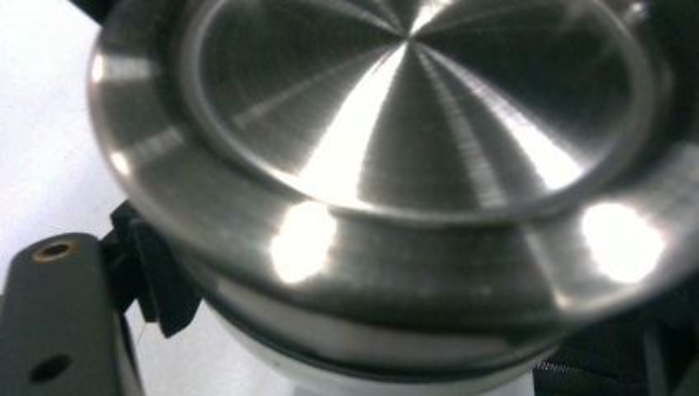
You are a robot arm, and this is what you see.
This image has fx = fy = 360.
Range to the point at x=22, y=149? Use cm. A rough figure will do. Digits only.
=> 22
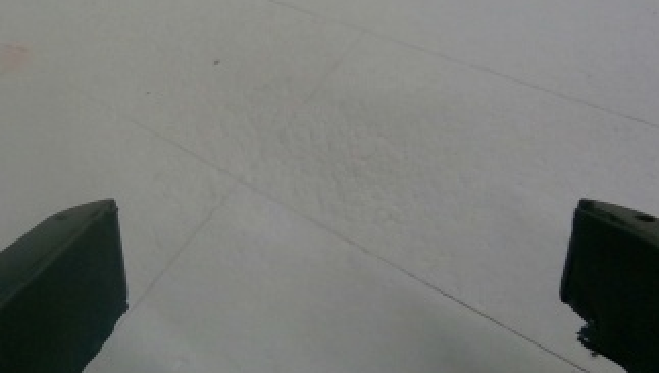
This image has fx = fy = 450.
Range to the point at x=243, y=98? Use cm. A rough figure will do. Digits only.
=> 19
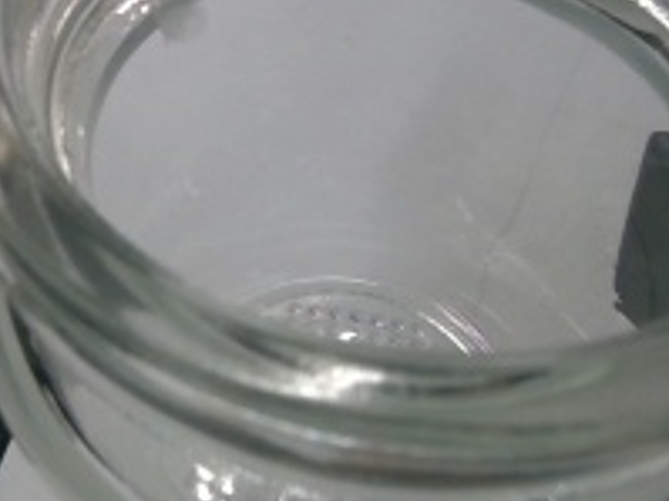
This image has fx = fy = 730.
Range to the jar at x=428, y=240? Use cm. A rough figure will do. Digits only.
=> 22
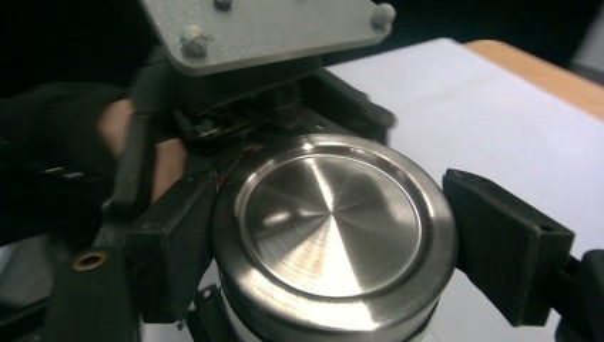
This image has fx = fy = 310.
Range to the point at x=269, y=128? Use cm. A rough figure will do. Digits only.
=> 12
